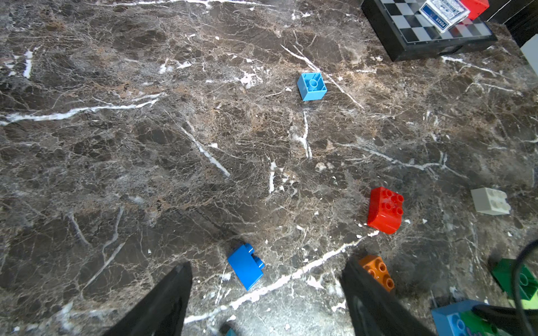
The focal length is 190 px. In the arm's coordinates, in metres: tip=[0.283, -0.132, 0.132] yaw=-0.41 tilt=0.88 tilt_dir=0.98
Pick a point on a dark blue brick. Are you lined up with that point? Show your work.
Dark blue brick: pixel (246, 267)
Spot straight below the gripper: (245, 258)
Error right in the picture ~ 0.001 m
Error up in the picture ~ -0.006 m
Picture right, in the arm's axes = (cos(yaw), sin(yaw)) = (cos(-0.41), sin(-0.41)) = (0.917, -0.399)
Picture up, in the arm's axes = (-sin(yaw), cos(yaw)) = (0.399, 0.917)
Move = error right * picture right + error up * picture up = 0.001 * (0.917, -0.399) + (-0.006) * (0.399, 0.917) = (-0.001, -0.006) m
Target = tip + move = (0.283, -0.132) + (-0.001, -0.006) = (0.282, -0.138) m
Length of the move = sqrt((-0.001)**2 + (-0.006)**2) = 0.006 m
Lined up (within 0.02 m)? 0.006 < 0.02, so yes
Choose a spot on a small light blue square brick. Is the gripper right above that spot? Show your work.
Small light blue square brick: pixel (312, 86)
Spot straight below the gripper: (245, 258)
Error right in the picture ~ 0.090 m
Error up in the picture ~ 0.210 m
Picture right, in the arm's axes = (cos(yaw), sin(yaw)) = (cos(-0.41), sin(-0.41)) = (0.917, -0.399)
Picture up, in the arm's axes = (-sin(yaw), cos(yaw)) = (0.399, 0.917)
Move = error right * picture right + error up * picture up = 0.090 * (0.917, -0.399) + 0.210 * (0.399, 0.917) = (0.166, 0.157) m
Target = tip + move = (0.283, -0.132) + (0.166, 0.157) = (0.449, 0.025) m
Length of the move = sqrt(0.166**2 + 0.157**2) = 0.228 m
Lined up (within 0.02 m)? 0.228 >= 0.02, so no
